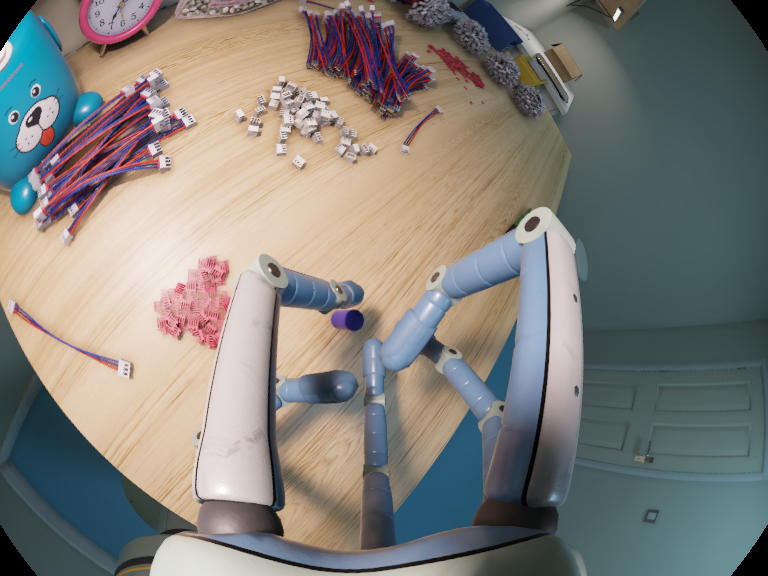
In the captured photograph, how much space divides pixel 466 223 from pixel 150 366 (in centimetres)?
33.9

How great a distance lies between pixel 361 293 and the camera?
0.156 metres

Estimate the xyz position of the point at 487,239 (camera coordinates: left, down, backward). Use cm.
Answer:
(-13.4, -6.3, -33.1)

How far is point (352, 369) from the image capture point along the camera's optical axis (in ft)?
0.699

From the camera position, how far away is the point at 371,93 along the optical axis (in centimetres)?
23.9

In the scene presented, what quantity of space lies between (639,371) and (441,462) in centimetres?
174.5

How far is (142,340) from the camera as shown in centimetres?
12.8

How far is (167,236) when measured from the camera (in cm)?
14.3

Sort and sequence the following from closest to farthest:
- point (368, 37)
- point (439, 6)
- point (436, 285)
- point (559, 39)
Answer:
1. point (436, 285)
2. point (368, 37)
3. point (439, 6)
4. point (559, 39)

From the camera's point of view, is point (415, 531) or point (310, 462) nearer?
point (310, 462)

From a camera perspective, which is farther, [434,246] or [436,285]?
[434,246]

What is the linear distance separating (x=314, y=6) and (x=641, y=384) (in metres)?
2.592

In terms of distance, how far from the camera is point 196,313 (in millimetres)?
150

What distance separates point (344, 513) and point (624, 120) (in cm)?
198.9

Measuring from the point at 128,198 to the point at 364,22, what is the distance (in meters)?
0.338

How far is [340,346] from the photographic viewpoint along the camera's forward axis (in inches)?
8.24

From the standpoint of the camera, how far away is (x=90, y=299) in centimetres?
10.6

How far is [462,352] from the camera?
0.937ft

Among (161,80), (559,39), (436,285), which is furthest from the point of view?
(559,39)

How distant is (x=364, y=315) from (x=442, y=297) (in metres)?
0.127

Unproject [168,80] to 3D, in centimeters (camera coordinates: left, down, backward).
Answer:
(18.9, -18.2, -13.3)

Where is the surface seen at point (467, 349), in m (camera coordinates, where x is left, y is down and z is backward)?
(-0.094, 0.069, -0.291)

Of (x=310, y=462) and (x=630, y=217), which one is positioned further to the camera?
(x=630, y=217)
